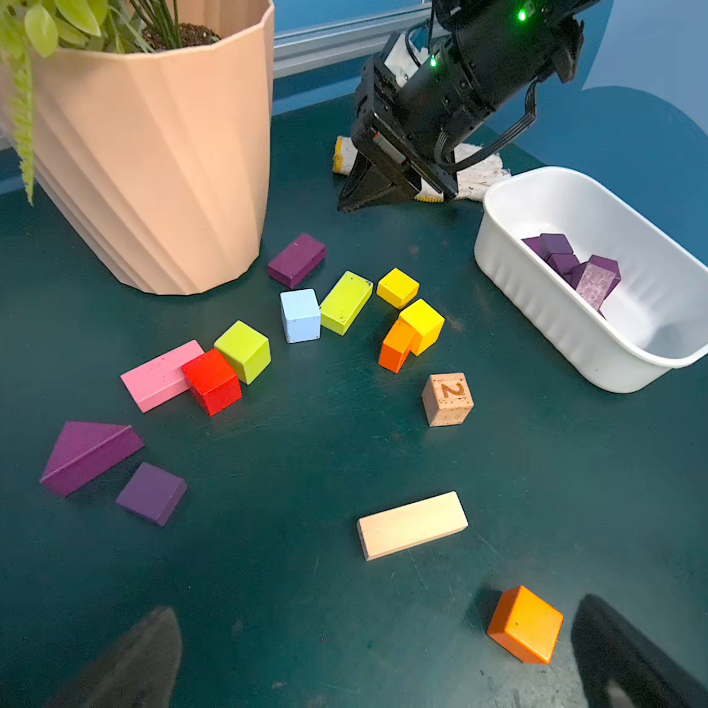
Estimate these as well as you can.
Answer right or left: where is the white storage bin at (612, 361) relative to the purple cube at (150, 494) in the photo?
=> Right.
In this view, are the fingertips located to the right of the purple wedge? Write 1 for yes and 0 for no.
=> 1
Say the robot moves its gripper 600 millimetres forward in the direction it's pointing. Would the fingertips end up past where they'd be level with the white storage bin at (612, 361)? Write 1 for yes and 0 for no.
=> 1
